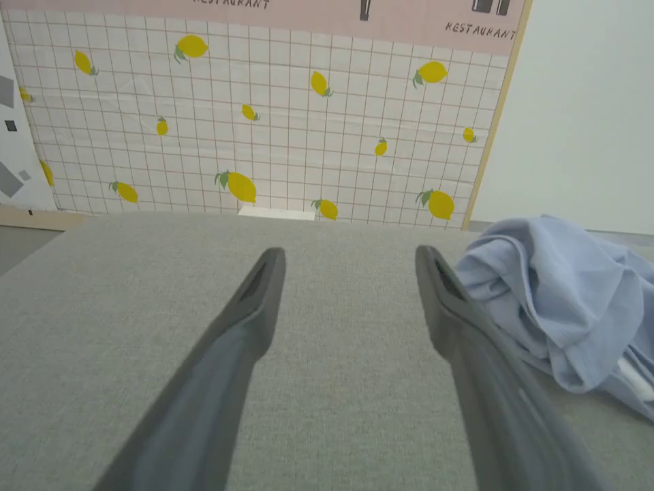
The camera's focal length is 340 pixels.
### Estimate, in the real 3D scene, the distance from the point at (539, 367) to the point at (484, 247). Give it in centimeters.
~10.2 centimeters

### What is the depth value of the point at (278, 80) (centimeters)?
~81.8 centimeters

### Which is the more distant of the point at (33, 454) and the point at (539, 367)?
the point at (539, 367)

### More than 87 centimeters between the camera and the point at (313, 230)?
no

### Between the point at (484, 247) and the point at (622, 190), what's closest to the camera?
the point at (484, 247)

